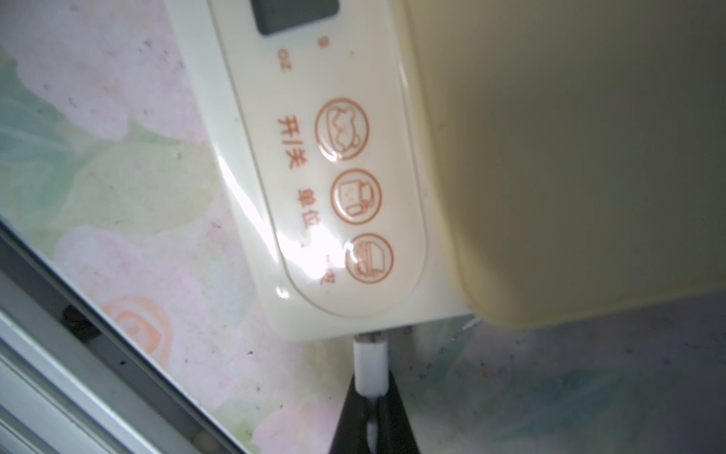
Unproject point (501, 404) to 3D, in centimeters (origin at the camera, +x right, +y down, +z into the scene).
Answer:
(5.0, 5.9, 9.5)

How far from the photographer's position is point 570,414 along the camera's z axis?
9.4 cm

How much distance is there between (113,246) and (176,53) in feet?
0.215

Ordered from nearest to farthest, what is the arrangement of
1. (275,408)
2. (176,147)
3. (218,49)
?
(218,49) < (176,147) < (275,408)

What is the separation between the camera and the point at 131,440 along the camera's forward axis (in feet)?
0.366

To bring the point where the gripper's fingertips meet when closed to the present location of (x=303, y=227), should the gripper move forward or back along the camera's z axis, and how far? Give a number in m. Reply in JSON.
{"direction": "back", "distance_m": 0.030}

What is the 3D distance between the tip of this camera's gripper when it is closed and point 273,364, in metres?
0.037

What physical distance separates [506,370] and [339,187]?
0.085 m

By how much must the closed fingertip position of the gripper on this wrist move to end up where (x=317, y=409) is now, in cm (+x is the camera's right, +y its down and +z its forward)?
(-2.0, 1.3, 0.6)

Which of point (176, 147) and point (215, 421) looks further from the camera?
point (215, 421)

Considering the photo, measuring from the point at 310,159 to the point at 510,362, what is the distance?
0.303 feet

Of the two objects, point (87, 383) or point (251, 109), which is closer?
point (251, 109)

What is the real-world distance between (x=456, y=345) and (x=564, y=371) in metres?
0.039

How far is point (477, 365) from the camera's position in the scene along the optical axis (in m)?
0.092

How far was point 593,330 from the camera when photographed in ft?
0.282

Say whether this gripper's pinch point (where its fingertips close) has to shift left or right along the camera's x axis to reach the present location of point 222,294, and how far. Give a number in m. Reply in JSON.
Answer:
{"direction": "left", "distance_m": 0.053}

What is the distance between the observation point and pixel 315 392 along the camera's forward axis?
0.325 feet

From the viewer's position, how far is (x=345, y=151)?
0.061 metres

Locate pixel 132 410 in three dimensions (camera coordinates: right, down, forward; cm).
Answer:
(-10.5, 7.3, 11.3)

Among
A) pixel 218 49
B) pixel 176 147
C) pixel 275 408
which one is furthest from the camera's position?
pixel 275 408

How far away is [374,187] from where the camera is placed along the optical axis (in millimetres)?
62

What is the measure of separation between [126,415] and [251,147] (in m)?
0.131

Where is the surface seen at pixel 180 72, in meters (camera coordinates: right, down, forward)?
(-0.056, -0.045, 0.076)

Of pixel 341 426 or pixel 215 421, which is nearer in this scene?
pixel 341 426

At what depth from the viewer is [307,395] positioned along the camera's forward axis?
0.327ft

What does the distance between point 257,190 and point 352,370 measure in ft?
0.228

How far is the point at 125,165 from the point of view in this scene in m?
0.084
